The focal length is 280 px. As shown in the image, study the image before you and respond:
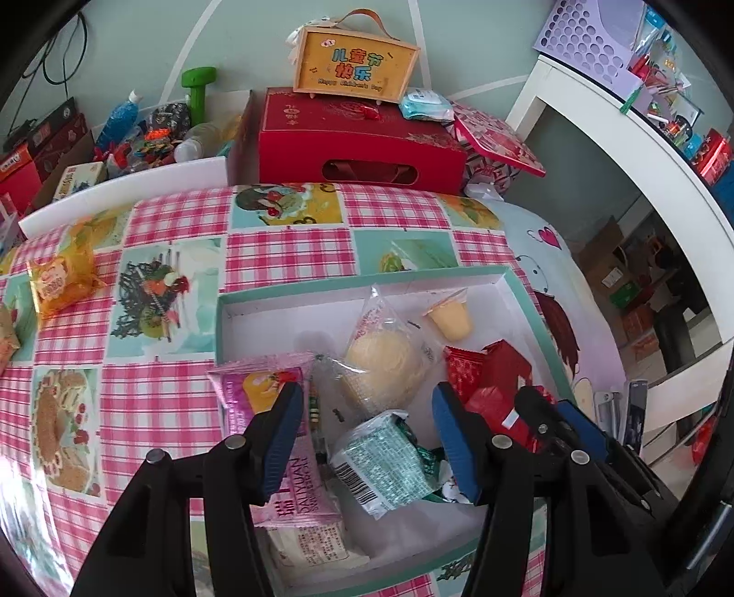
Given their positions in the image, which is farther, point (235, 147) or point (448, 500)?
point (235, 147)

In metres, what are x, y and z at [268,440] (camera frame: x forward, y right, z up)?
(0.074, -0.029, -0.037)

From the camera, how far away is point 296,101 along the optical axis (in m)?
0.374

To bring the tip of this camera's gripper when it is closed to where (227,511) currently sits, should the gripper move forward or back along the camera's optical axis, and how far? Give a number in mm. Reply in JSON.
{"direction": "back", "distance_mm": 84}

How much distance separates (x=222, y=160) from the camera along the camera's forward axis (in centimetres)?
26.5

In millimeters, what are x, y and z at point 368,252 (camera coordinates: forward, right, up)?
(278, 2, 64)

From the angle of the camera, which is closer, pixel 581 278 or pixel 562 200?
pixel 581 278

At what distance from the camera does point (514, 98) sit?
49.4 cm

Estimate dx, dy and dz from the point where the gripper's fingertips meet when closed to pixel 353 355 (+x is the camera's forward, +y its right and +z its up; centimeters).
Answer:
(5.6, -0.8, 0.9)

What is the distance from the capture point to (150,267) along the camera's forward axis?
0.700ft

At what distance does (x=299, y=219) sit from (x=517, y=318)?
257mm

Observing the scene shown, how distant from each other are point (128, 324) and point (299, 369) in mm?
181

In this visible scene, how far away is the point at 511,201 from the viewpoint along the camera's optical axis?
854 millimetres

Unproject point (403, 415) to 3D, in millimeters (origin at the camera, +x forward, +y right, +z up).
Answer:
(156, 22, -57)

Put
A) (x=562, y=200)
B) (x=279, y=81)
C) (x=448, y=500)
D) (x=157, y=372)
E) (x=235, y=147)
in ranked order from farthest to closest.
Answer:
1. (x=562, y=200)
2. (x=279, y=81)
3. (x=235, y=147)
4. (x=157, y=372)
5. (x=448, y=500)

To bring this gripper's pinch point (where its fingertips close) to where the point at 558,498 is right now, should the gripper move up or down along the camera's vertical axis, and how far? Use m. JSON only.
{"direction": "down", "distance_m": 0.017}

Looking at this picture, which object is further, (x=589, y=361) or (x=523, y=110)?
(x=523, y=110)

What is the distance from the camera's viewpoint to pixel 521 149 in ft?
1.471

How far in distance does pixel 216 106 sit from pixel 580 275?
751 millimetres

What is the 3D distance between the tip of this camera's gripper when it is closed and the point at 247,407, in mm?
63

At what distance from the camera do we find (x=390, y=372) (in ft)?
0.594

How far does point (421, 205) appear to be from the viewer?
32.4 centimetres

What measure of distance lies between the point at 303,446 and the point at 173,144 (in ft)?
1.710

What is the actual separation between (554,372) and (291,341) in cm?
25.7

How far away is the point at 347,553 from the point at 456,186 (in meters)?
0.517

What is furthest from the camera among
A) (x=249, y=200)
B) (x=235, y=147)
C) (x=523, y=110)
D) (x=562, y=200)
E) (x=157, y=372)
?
(x=562, y=200)

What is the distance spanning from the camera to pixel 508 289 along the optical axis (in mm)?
288
